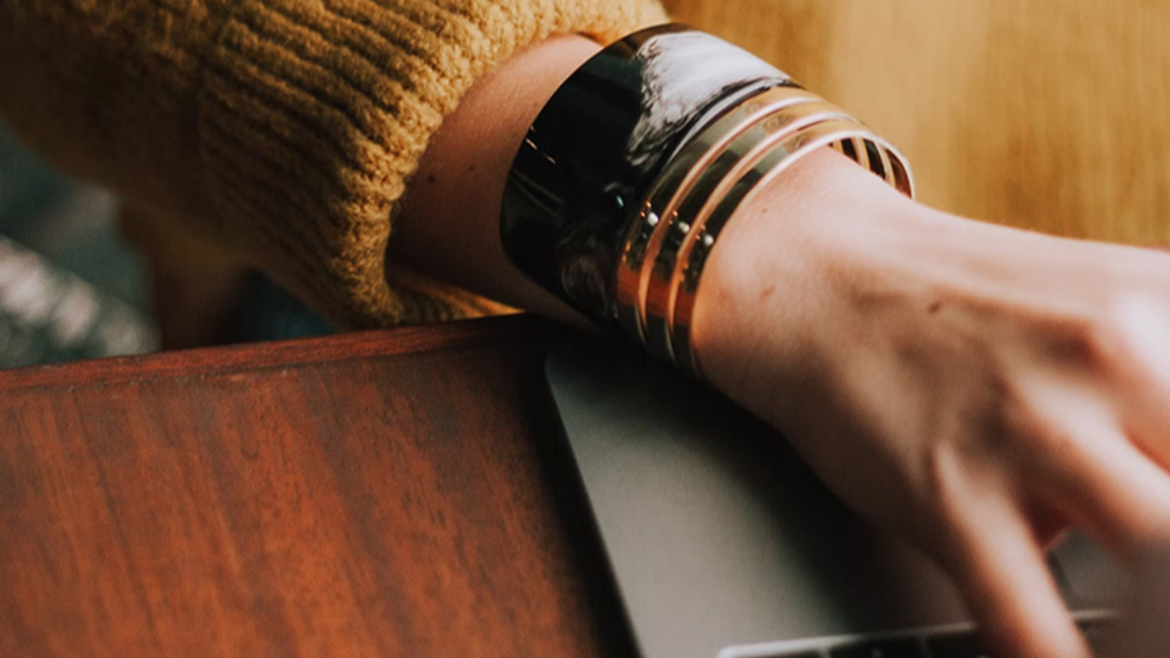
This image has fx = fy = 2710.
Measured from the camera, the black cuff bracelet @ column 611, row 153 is 57.6 cm away.
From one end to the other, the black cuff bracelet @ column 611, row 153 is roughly 6.4 cm.
